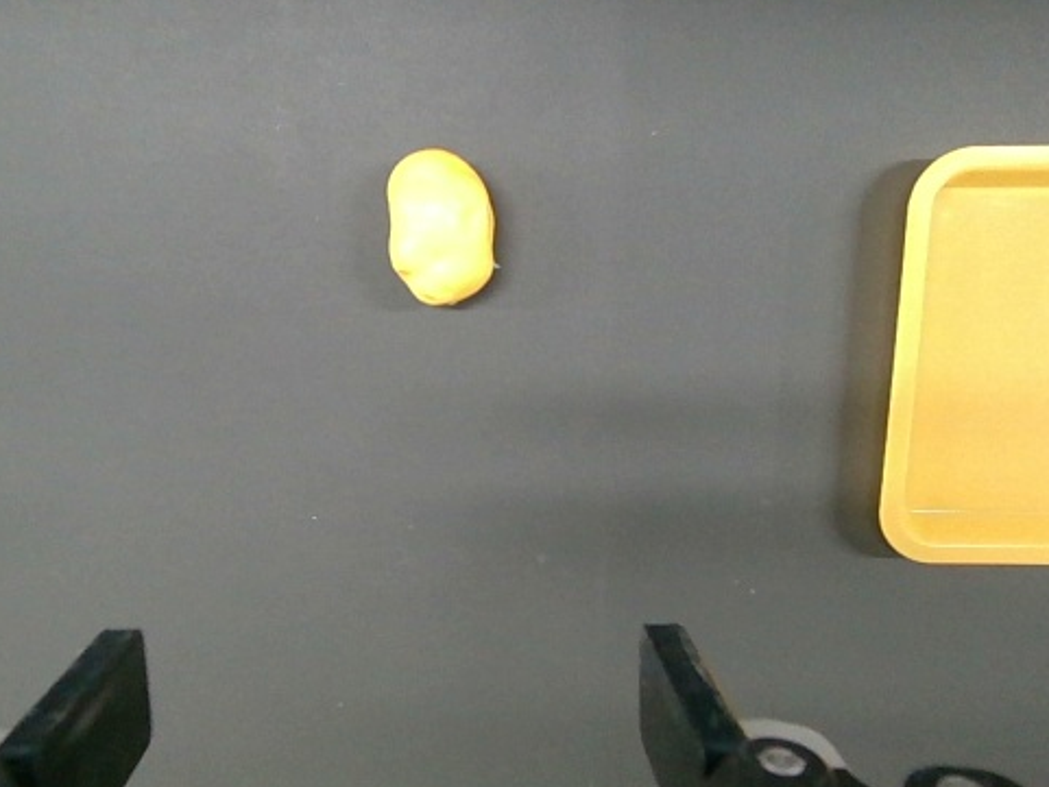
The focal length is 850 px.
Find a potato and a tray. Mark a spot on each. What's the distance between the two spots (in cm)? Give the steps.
Potato: at (439, 201), depth ≈ 50.5 cm
Tray: at (1013, 452), depth ≈ 55.4 cm
Gap across the image ≈ 40.9 cm
Depth gap = 55.4 - 50.5 = 4.9 cm
Distance = √(gap across the image² + depth gap²) = √(40.9² + 4.9²) = 41.2 cm
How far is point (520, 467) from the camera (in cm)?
57.8
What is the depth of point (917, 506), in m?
0.565
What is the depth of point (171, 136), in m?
0.546
